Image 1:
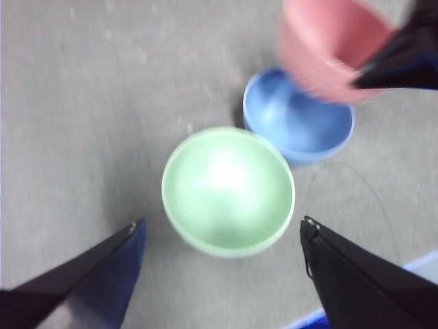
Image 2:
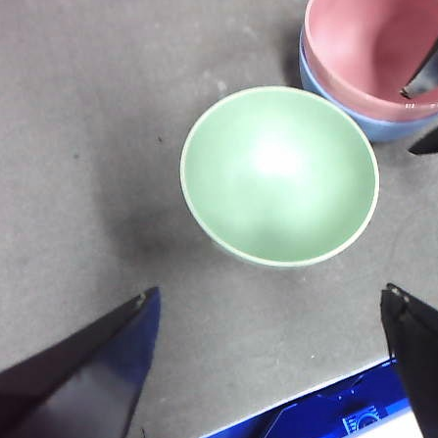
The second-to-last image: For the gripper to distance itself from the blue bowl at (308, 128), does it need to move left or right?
left
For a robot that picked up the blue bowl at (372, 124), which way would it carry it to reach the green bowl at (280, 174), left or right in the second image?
left
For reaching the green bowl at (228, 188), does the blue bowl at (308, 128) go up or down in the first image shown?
down
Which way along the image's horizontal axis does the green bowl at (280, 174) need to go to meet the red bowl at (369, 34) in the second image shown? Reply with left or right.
right
